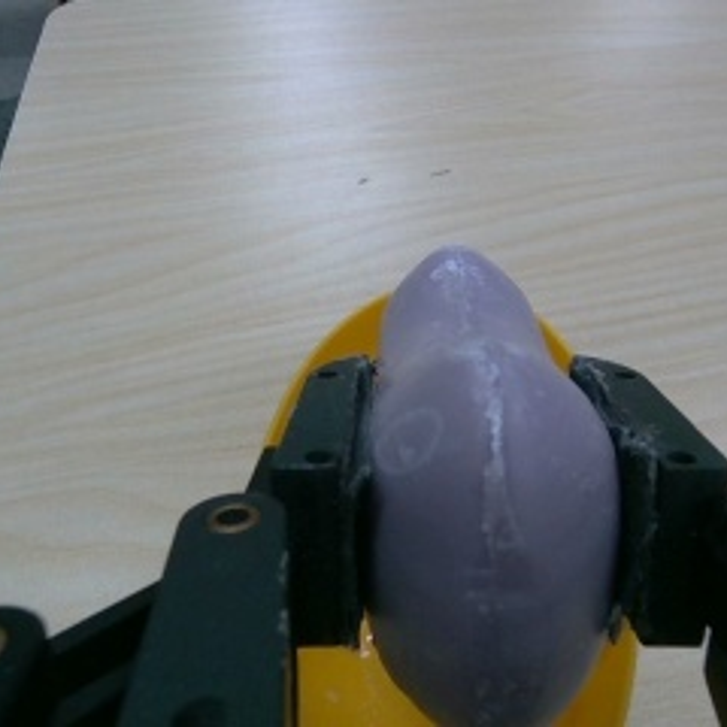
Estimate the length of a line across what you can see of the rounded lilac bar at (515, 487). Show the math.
Actual size ≈ 2.9 cm
Edge pixels: (374, 487), (616, 487)
Size in the image = 616 - 374 = 242 px
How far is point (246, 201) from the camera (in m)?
0.273
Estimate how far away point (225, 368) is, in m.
0.220
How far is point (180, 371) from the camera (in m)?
0.219
